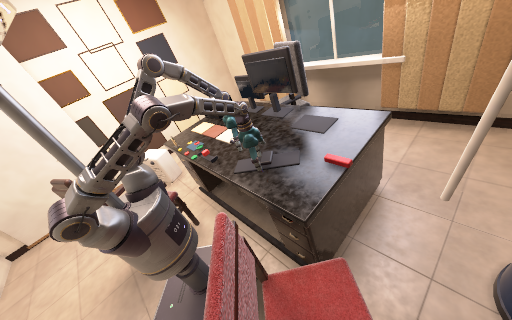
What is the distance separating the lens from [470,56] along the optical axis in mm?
1691

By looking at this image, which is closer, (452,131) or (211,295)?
(211,295)

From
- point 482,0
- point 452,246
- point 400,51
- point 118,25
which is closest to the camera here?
point 452,246

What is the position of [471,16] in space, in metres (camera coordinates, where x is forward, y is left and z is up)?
(1.561, -1.671, 1.113)

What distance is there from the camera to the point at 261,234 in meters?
1.845

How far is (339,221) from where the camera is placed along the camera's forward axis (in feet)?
4.563

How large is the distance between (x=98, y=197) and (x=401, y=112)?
10.089ft

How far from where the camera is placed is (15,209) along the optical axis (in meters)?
2.772

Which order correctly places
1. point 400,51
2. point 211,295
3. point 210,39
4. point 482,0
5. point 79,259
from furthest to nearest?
point 210,39, point 79,259, point 400,51, point 482,0, point 211,295

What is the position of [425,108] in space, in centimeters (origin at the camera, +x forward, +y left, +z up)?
(213.9, -180.2, 54.8)

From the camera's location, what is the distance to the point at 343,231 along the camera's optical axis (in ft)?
4.914

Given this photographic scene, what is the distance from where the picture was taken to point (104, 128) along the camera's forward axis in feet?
10.609

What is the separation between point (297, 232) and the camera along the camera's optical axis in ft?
4.094

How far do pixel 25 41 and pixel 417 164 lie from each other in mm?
4715

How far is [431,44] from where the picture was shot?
5.938 ft

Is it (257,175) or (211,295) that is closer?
(211,295)

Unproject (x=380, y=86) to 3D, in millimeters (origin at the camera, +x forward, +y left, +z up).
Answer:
(2528, -1564, 923)

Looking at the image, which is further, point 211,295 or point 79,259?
point 79,259

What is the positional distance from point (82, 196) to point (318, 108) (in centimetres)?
174.2

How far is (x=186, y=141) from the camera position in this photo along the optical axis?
2231mm

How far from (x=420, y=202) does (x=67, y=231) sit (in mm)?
2230

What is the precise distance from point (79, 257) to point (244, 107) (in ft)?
9.771

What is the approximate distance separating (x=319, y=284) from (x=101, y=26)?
13.419 ft
